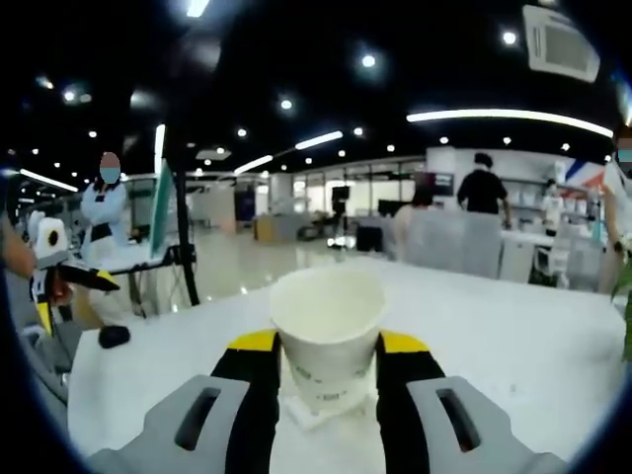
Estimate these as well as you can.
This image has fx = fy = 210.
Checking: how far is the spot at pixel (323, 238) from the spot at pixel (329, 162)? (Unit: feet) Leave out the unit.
7.2
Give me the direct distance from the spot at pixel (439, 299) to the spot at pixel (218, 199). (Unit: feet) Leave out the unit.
20.5
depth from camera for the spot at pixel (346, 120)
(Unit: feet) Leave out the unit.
12.0
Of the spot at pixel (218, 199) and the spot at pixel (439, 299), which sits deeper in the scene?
spot at pixel (218, 199)
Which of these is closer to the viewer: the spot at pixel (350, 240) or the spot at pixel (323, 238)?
spot at pixel (350, 240)
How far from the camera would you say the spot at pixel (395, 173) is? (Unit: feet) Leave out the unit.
17.5
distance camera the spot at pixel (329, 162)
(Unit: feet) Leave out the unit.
18.6
